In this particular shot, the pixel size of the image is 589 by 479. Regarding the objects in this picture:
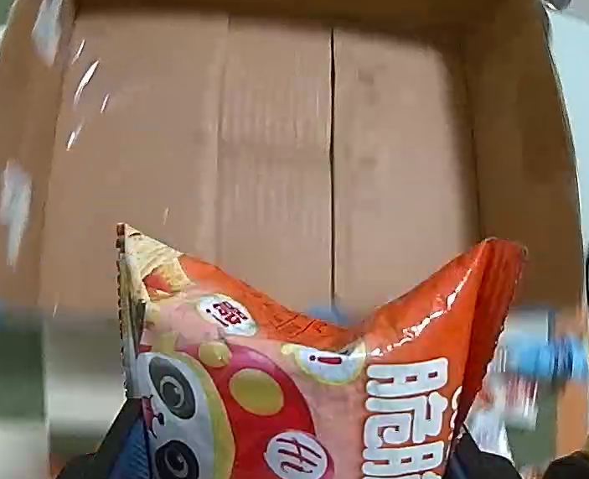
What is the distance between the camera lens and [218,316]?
94mm

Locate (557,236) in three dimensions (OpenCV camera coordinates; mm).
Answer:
(170, -3, 303)

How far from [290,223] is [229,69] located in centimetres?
12.4

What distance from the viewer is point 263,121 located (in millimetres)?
365

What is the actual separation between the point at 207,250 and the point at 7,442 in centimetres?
19.2

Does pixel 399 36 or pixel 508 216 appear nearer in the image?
pixel 508 216

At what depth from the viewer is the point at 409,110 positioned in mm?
393

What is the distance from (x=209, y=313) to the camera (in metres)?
0.10

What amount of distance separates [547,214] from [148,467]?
0.30 metres

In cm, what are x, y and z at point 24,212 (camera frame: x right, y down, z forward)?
(-15.9, -1.8, 27.6)

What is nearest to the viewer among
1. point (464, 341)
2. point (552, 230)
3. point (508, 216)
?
point (464, 341)

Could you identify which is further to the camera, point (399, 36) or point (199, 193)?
point (399, 36)

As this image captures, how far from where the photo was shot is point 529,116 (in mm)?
333

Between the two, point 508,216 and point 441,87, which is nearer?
point 508,216

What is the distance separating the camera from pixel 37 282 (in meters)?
0.30

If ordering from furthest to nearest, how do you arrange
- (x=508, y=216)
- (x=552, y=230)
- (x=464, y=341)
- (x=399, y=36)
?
1. (x=399, y=36)
2. (x=508, y=216)
3. (x=552, y=230)
4. (x=464, y=341)

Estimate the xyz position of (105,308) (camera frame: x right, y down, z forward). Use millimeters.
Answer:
(-121, 43, 313)

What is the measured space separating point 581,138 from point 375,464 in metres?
0.48

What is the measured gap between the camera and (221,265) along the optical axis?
0.34 meters

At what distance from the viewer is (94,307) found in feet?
1.02

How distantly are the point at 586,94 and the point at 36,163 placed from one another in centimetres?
51.2

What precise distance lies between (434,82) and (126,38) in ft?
0.81

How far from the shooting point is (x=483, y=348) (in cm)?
9.3
